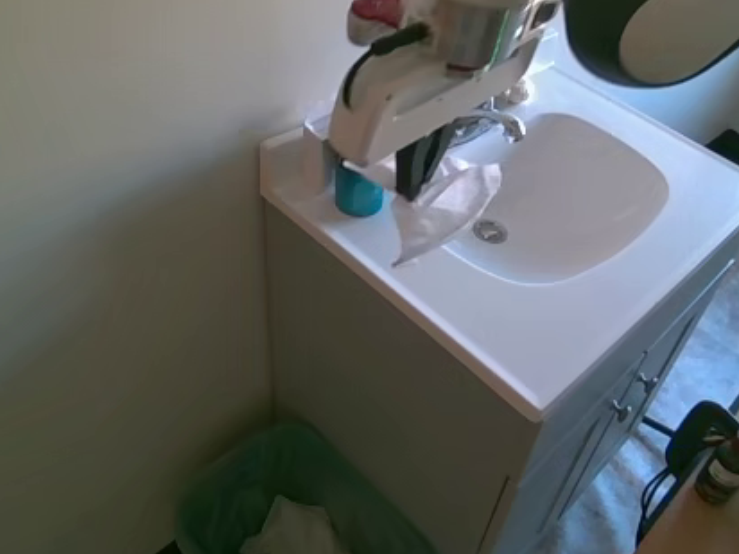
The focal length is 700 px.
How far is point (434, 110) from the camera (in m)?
0.533
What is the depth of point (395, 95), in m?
0.476
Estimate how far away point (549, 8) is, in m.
0.526
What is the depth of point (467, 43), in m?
0.472
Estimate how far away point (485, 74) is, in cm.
55.5
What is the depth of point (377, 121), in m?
0.481
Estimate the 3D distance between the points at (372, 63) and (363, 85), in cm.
1.6
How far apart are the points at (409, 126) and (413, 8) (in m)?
0.086
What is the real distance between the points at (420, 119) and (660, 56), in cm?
19.8
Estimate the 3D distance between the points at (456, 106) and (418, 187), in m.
0.097
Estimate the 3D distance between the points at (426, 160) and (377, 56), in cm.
15.7
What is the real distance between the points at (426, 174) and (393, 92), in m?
0.156
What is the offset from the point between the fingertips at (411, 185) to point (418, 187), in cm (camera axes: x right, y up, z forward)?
0.7, -0.3, -1.5
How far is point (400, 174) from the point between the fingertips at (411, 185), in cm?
1.9
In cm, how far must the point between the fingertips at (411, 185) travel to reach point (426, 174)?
2.6
